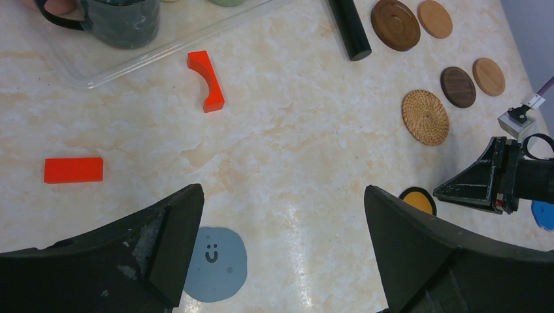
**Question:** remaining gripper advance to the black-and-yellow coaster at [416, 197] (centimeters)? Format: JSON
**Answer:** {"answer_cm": 16.5}

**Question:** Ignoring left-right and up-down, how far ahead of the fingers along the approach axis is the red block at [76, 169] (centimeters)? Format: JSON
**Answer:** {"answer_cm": 9.9}

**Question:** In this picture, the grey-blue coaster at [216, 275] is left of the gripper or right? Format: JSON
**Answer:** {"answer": "left"}

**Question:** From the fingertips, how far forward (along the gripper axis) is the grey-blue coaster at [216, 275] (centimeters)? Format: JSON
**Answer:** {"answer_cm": 2.4}

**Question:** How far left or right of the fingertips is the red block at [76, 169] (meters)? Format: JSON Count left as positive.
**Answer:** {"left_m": 0.219}

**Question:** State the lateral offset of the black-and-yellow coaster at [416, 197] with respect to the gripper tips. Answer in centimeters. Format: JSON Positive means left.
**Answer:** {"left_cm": -22.1}

